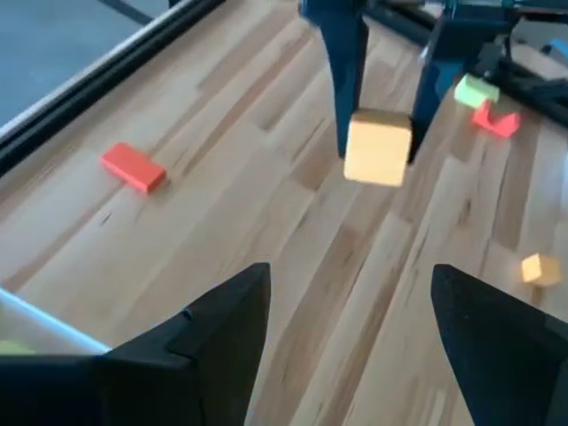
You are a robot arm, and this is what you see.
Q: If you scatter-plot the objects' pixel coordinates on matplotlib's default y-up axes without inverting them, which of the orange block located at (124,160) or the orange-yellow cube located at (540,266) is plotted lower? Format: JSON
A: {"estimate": "the orange block"}
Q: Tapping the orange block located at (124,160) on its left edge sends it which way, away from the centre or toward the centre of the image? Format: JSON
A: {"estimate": "toward the centre"}
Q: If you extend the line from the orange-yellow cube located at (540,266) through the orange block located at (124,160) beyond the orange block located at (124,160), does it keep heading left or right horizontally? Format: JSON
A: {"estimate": "left"}
